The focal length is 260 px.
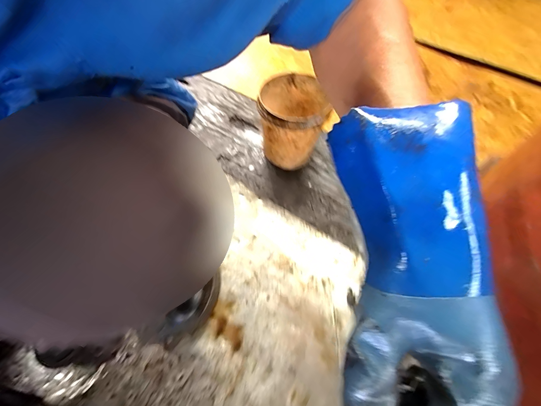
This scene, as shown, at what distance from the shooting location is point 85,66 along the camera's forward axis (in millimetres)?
180

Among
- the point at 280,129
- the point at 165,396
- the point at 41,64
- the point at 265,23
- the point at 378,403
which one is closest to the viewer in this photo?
the point at 378,403

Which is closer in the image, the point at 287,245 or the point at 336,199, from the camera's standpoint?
the point at 287,245

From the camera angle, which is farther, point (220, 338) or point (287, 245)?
point (287, 245)

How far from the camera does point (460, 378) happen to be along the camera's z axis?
131 millimetres

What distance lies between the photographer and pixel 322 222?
62.0 centimetres

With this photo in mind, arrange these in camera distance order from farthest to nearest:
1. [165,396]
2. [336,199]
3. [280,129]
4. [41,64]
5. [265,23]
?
1. [336,199]
2. [280,129]
3. [165,396]
4. [265,23]
5. [41,64]

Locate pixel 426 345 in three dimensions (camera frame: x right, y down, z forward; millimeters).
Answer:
(83, 76, 140)

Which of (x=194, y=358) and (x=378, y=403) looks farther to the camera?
(x=194, y=358)

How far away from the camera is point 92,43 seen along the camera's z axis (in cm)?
17.4

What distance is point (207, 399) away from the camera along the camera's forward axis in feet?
1.431

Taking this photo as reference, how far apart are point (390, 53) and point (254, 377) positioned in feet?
1.648

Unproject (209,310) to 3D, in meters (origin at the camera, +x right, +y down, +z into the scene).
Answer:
(-0.117, 0.208, 0.511)

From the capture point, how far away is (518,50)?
987mm

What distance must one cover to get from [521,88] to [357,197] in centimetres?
113.2

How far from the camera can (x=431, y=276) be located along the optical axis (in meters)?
0.142

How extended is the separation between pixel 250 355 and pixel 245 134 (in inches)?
21.37

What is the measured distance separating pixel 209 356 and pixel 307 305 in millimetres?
200

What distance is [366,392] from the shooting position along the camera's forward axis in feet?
0.468

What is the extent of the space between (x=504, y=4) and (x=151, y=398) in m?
1.794

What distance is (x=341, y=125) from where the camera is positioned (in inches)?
6.83

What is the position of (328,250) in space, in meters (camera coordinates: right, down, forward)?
(0.123, 0.102, 0.564)

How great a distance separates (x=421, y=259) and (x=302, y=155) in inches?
19.98
